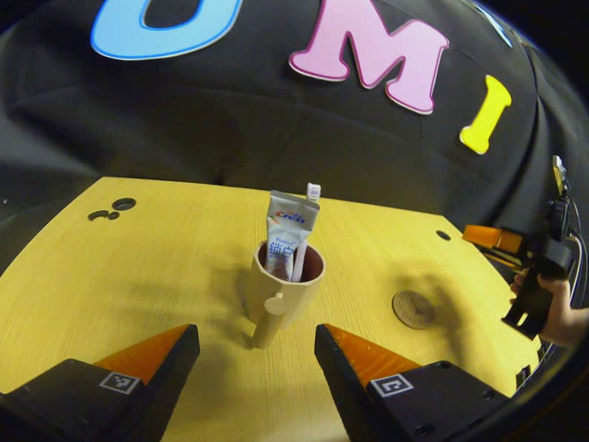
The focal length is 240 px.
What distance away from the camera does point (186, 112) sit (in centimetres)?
38.0

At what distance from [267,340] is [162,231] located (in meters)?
0.28

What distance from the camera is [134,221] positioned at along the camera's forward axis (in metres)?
0.36

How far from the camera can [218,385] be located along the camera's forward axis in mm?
171

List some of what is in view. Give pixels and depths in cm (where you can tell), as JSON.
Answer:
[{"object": "toothbrush", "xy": [314, 192]}, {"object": "coaster", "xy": [414, 309], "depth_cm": 33.1}, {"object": "desk", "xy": [99, 286], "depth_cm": 22.1}, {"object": "cup", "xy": [281, 286], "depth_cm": 20.8}]

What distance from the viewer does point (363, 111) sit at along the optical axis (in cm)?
42.8

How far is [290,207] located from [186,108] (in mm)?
338

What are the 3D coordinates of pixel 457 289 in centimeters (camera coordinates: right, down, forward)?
(35.7, 15.9, 39.9)

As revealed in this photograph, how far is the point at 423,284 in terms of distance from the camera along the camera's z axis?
39.4 centimetres

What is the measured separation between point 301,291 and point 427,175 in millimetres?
561

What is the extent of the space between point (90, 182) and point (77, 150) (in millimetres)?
110

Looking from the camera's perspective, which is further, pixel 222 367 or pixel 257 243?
pixel 257 243

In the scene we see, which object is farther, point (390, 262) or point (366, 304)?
point (390, 262)

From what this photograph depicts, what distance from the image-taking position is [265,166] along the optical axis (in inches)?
20.02

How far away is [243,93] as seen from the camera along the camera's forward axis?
37.2 cm

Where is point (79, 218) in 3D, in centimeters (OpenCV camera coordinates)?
(-41.2, -0.8, 31.4)

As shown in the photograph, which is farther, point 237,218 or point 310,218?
point 237,218

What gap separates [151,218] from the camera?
0.38m
